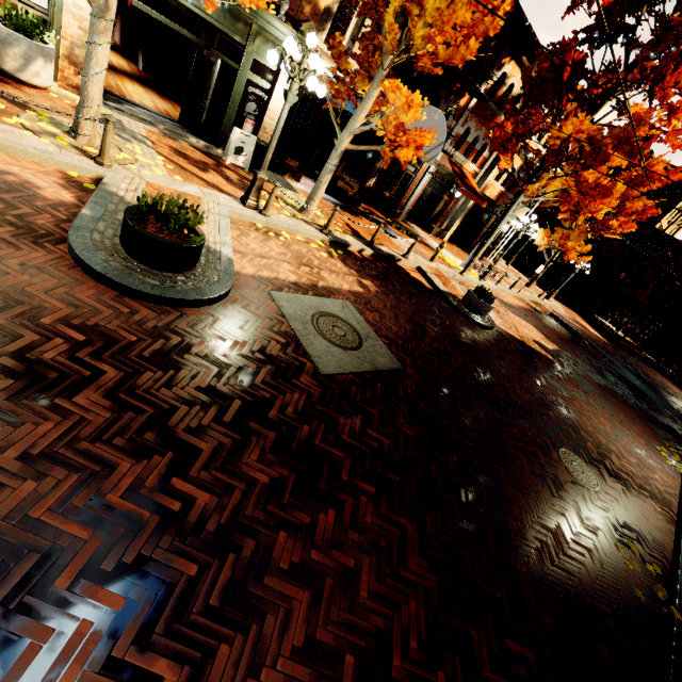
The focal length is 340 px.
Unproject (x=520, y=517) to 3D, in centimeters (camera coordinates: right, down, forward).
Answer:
(258, 253, 489)

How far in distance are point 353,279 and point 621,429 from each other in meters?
9.64

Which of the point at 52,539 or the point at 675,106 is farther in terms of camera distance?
the point at 675,106

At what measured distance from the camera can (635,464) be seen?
8922 mm

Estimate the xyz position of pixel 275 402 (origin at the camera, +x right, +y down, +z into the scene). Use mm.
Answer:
(-807, 755, 4199)

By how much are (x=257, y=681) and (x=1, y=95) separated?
32.8ft

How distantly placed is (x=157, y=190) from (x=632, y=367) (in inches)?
1096

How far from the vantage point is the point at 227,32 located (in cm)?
915

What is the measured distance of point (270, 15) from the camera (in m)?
9.11

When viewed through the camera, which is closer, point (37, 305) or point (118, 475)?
point (118, 475)

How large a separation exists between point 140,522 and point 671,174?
1068 inches

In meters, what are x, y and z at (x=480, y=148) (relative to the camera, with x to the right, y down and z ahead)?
(7.70, -10.66, 18.89)

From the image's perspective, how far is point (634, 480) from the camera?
807 cm

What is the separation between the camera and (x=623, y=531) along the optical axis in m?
6.05

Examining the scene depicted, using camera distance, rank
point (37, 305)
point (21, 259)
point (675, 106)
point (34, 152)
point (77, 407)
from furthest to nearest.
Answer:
point (675, 106)
point (34, 152)
point (21, 259)
point (37, 305)
point (77, 407)

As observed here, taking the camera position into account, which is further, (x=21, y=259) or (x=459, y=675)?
(x=21, y=259)

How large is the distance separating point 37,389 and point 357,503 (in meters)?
3.18

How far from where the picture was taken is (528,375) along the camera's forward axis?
32.8 ft

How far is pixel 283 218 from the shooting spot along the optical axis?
9.16 meters

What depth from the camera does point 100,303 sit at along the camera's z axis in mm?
4000

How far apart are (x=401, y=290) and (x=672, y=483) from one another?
903 centimetres

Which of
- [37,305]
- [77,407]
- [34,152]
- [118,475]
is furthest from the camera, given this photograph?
[34,152]

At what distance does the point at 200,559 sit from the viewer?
260 centimetres
